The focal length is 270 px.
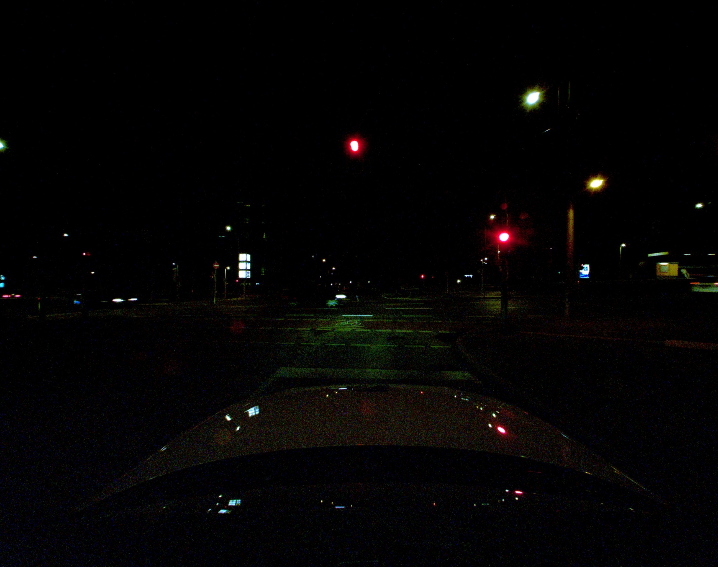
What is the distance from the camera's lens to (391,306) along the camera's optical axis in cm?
1797

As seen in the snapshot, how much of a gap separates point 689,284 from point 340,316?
923 inches

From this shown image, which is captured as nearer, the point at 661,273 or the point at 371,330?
the point at 371,330

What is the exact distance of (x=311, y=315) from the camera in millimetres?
13478

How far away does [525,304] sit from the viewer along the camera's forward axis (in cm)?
1791

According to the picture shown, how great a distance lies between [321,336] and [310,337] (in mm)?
329

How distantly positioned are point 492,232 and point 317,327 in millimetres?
47324

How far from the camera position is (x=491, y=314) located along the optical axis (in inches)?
535

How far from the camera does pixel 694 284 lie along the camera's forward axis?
1758cm

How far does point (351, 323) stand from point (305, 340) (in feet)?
11.1

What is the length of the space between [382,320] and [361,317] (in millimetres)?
1617

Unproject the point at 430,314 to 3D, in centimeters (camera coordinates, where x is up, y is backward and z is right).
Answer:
(-165, -1367, 337)

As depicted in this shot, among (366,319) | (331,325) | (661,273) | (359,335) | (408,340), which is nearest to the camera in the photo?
(408,340)

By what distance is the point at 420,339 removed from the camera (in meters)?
7.77

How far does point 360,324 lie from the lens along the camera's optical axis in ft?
34.0

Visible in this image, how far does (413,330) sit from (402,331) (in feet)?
1.56

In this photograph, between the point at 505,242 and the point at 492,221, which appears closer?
the point at 505,242

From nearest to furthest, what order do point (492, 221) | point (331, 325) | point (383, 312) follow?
1. point (331, 325)
2. point (383, 312)
3. point (492, 221)

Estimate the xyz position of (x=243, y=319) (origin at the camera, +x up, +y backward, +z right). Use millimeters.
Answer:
(-1671, -12269, -5484)

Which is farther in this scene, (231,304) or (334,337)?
(231,304)

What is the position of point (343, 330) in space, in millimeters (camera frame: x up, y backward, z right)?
(-1604, -8999, -682)

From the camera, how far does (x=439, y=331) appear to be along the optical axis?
899 centimetres

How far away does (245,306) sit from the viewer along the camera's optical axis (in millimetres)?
21104
